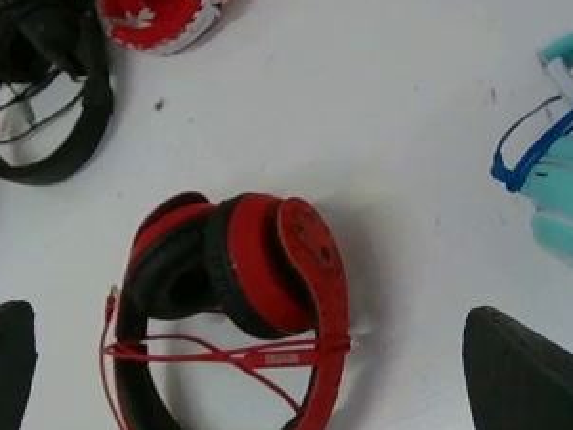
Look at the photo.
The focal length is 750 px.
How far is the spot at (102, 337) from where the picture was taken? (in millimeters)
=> 556 millimetres
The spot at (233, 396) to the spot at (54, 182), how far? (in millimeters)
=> 279 millimetres
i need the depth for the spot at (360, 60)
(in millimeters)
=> 506 millimetres
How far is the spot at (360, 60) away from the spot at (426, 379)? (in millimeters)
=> 216 millimetres
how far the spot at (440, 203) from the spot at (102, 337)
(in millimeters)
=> 272 millimetres
